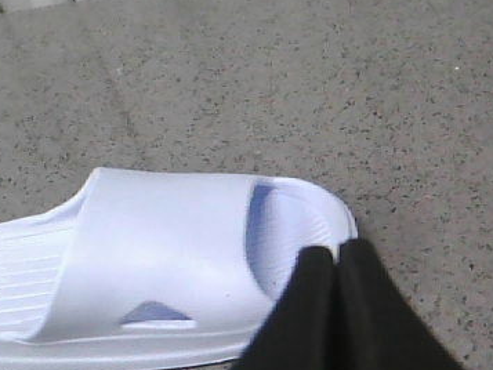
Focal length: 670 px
**is the slipper at (156, 269) left of the jaws
True or false?**
True.

**Measured only along the gripper's pointing direction, how far away from the fingertips is the slipper at (156, 269) in mm?**
149

